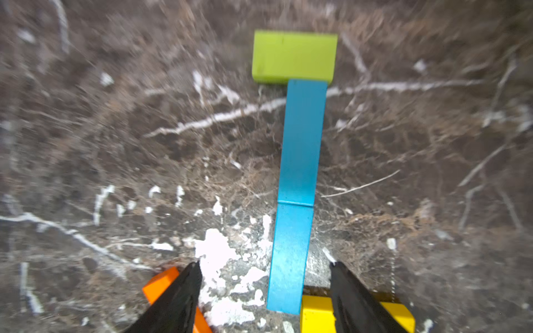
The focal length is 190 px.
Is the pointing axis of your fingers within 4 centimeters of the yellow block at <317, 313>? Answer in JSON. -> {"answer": false}
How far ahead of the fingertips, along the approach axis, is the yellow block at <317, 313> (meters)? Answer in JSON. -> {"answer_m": 0.027}
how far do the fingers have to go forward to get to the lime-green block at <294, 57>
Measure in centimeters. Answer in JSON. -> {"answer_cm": 9.3}
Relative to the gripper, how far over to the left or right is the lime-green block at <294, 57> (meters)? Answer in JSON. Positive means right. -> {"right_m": 0.021}
